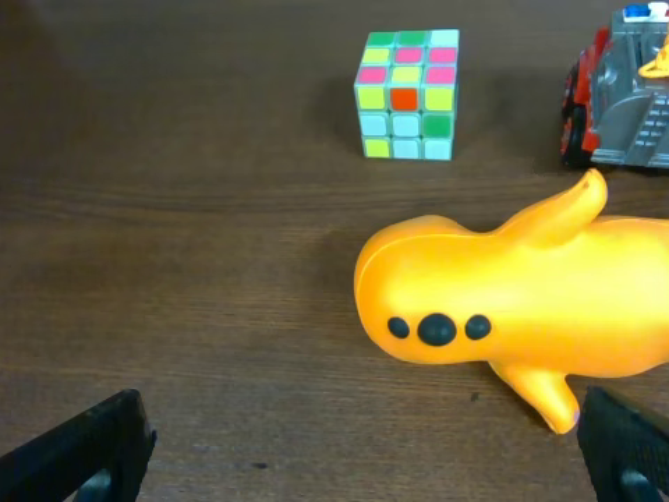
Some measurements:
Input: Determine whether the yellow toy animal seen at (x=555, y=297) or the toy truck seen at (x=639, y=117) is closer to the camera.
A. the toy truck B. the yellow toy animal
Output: B. the yellow toy animal
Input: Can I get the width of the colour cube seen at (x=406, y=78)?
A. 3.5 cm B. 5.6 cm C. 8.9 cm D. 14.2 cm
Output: B. 5.6 cm
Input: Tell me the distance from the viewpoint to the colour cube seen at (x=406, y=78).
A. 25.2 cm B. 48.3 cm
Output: A. 25.2 cm
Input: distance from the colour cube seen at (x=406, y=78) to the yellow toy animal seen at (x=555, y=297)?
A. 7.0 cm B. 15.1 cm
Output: B. 15.1 cm
